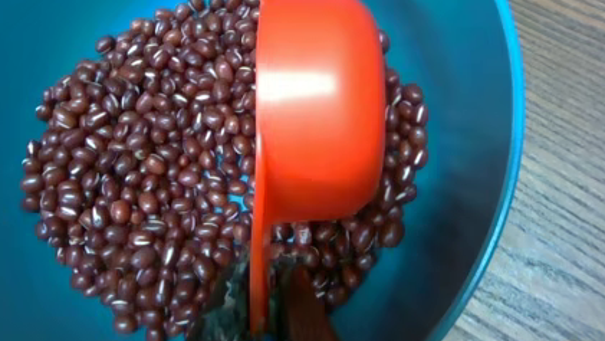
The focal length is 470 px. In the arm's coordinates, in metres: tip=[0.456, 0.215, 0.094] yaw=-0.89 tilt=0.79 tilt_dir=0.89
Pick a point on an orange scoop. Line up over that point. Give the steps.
Orange scoop: at (318, 43)
Going straight down, the gripper lands at: (326, 281)
Error right in the image ≈ 0.011 m
Error up in the image ≈ 0.050 m
Image right, in the arm's axes = (cos(yaw), sin(yaw)) = (cos(-0.89), sin(-0.89)) = (0.629, -0.777)
Image up, in the arm's axes = (-sin(yaw), cos(yaw)) = (0.777, 0.629)
Move = error right × image right + error up × image up = 0.011 × (0.629, -0.777) + 0.050 × (0.777, 0.629) = (0.046, 0.023) m
New position = tip + move = (0.456, 0.215) + (0.046, 0.023) = (0.502, 0.238) m
Distance to move = √(0.046² + 0.023²) = 0.051 m
Lined up to begin with (within 0.02 m)? 0.051 ≥ 0.02, so no
